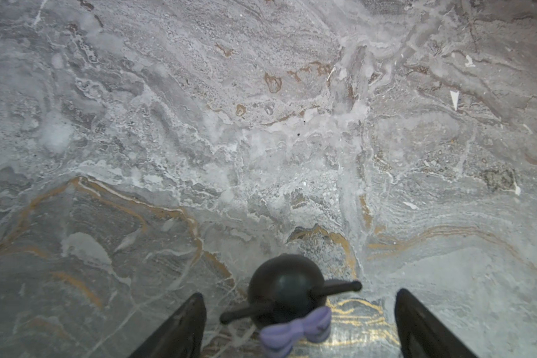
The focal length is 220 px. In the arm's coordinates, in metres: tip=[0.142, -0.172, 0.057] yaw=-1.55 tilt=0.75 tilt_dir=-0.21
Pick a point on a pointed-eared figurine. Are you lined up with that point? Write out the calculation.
Pointed-eared figurine: pixel (283, 286)
Where the gripper would land if lowered vertically: (297, 295)
Offset right in the image ≈ -0.006 m
Offset up in the image ≈ 0.004 m
Image right, in the arm's axes = (cos(yaw), sin(yaw)) = (cos(-1.55), sin(-1.55)) = (0.021, -1.000)
Image up, in the arm's axes = (-sin(yaw), cos(yaw)) = (1.000, 0.021)
Move = offset right × image right + offset up × image up = -0.006 × (0.021, -1.000) + 0.004 × (1.000, 0.021) = (0.004, 0.006) m
Target = tip + move = (0.142, -0.172) + (0.004, 0.006) = (0.146, -0.166) m
Length of the move = √(0.004² + 0.006²) = 0.007 m
Lined up (within 0.02 m)? 0.007 < 0.02, so yes
